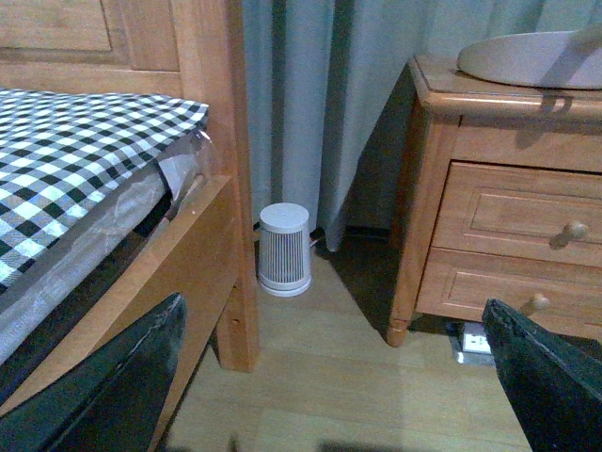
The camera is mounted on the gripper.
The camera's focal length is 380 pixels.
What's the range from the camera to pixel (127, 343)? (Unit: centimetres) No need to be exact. Approx. 8 centimetres
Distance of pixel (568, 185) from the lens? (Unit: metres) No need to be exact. Approx. 0.50 metres
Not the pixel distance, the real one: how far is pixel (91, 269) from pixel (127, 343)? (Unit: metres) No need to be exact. Approx. 0.23 metres
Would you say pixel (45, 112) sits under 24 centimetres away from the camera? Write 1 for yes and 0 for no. 0
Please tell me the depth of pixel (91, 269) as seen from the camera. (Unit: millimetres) Approx. 276 millimetres
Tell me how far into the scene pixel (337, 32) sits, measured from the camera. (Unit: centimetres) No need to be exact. Approx. 79 centimetres
